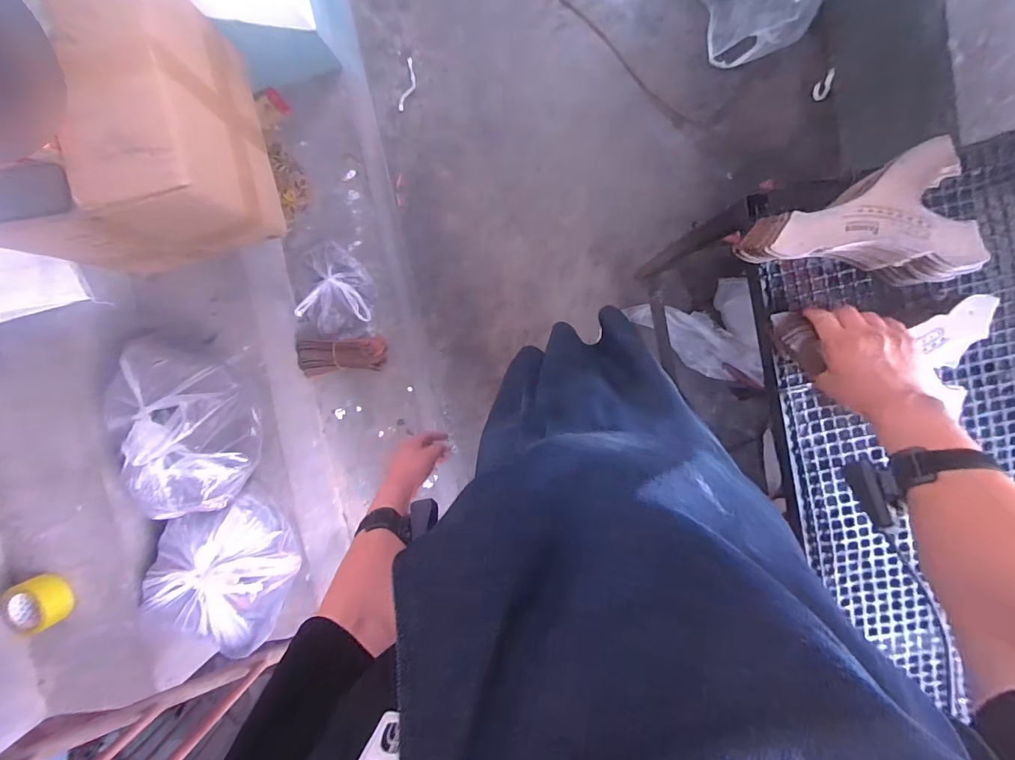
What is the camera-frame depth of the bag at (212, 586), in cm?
97.4
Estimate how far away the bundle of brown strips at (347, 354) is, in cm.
115.1
